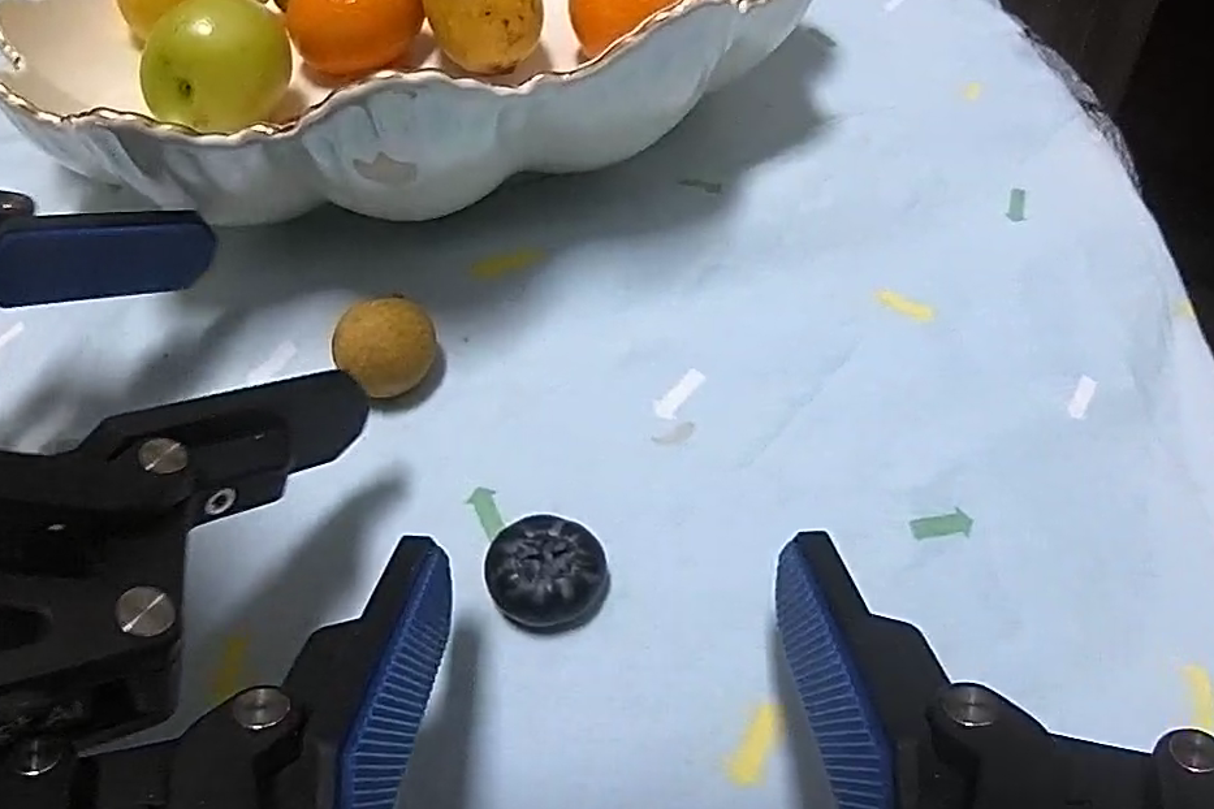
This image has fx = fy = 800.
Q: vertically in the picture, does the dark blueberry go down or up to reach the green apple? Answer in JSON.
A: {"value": "up"}
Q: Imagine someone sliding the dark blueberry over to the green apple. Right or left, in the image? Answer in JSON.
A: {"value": "left"}
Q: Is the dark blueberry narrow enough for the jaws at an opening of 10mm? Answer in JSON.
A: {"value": false}
